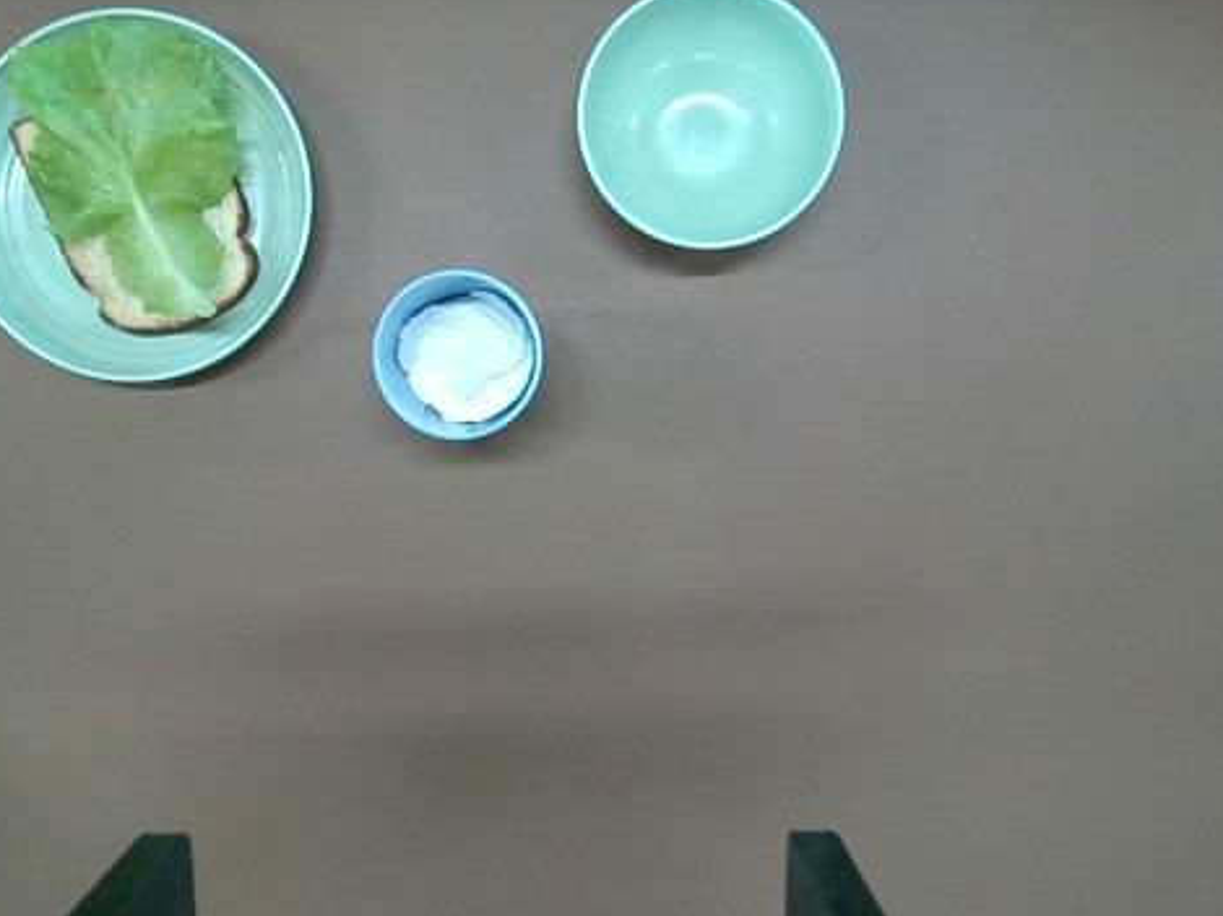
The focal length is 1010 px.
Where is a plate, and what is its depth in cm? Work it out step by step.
Location: (14, 266)
Edge pixels: (0, 323), (258, 65)
Span in the image = sqrt((258 - 0)^2 + (323 - 65)^2) = 365 px
Physical span ≈ 19.9 cm
Distance = focal length * physical span / span in the image = 1010 * 19.9 / 365 = 55.1 cm
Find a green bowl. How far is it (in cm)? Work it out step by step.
Location: (714, 92)
Edge pixels: (578, 114), (844, 114)
Span in the image = 844 - 578 = 266 px
Physical span ≈ 13.5 cm
Distance = focal length * physical span / span in the image = 1010 * 13.5 / 266 = 51.3 cm
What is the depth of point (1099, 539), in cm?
57.7
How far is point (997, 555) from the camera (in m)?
0.58
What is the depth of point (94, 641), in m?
0.59
